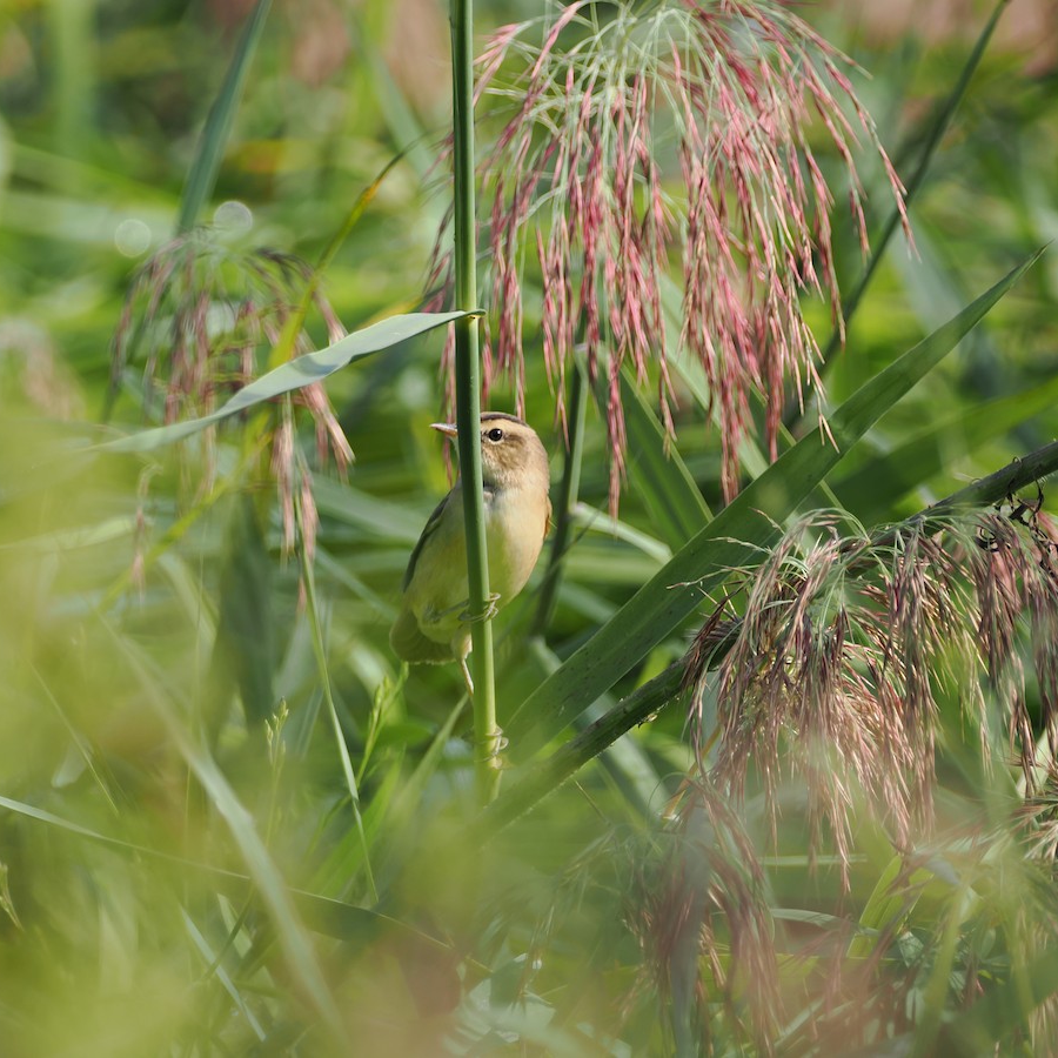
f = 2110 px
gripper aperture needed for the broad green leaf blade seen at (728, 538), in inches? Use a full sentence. A gripper closing on the broad green leaf blade seen at (728, 538) needs an opening of about 0.7 inches.
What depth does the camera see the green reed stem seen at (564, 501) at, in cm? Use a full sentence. The estimated depth of the green reed stem seen at (564, 501) from the camera is 80.4 centimetres.
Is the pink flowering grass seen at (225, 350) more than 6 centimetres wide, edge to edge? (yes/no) yes
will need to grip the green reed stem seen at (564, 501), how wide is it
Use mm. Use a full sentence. The real-world width of the green reed stem seen at (564, 501) is close to 7 millimetres.
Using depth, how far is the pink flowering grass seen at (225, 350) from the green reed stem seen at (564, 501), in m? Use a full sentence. The direct distance between the pink flowering grass seen at (225, 350) and the green reed stem seen at (564, 501) works out to 0.158 metres.
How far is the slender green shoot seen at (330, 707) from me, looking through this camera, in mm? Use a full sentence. The z-distance from the camera to the slender green shoot seen at (330, 707) is 751 millimetres.
